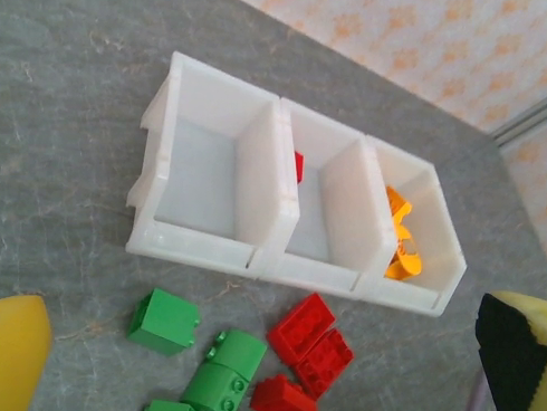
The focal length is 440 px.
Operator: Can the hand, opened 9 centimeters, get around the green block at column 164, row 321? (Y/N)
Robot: Y.
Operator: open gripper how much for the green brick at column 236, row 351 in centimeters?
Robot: 4 centimeters.
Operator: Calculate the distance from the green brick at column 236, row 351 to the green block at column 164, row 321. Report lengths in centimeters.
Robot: 6 centimeters.
